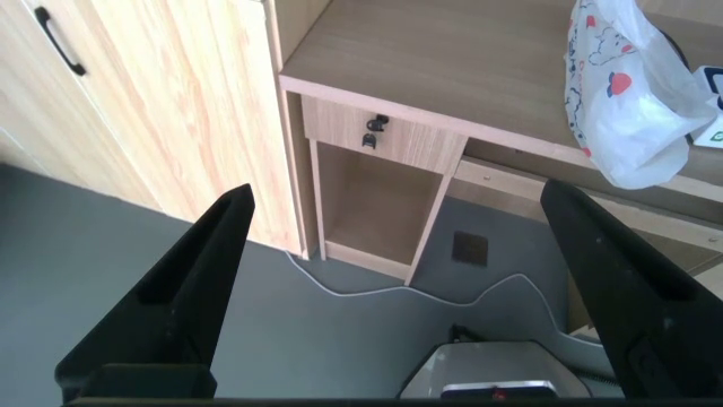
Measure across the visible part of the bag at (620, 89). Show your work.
True size ≈ 24.8 cm
Opposite edges: (568, 31), (685, 162)
Size in the image = √((685 − 568)² + (162 − 31)²) = 176 px
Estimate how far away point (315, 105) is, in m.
0.615
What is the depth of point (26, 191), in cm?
123.7
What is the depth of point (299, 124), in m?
0.712
